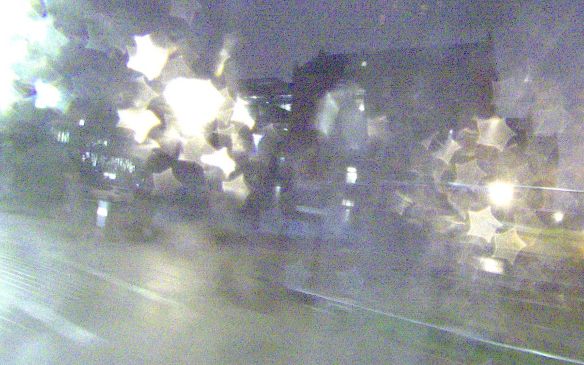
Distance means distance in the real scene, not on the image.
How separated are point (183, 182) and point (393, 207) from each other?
17193 millimetres

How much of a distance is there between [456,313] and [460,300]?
5.75 feet

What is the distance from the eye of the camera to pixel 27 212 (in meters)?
21.2

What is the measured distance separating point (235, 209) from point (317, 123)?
1412 centimetres

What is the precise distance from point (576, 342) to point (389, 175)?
5.84 m

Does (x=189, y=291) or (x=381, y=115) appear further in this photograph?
(x=189, y=291)

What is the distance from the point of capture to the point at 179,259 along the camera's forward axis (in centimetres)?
1239

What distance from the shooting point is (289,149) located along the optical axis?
5815 centimetres

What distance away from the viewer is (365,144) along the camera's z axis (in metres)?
51.2

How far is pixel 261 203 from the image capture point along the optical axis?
60195 mm

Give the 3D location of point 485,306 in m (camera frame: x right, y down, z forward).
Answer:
(3.79, 2.32, 8.83)

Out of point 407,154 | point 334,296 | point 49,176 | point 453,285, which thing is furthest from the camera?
point 49,176

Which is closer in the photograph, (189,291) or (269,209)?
(189,291)

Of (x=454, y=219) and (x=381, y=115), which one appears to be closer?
(x=381, y=115)

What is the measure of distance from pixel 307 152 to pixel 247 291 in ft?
157

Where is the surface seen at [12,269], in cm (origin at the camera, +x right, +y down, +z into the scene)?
(-462, 143, 864)

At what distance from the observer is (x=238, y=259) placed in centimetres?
1361

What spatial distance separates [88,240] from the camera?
1569 centimetres

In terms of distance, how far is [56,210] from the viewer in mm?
21972

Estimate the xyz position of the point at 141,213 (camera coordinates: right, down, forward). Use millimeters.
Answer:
(-7306, 1495, 24751)

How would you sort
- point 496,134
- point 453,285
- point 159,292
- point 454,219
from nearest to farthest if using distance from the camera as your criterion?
point 159,292, point 453,285, point 496,134, point 454,219

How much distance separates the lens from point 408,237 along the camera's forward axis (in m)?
2.08

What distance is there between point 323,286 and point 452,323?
14.6 ft
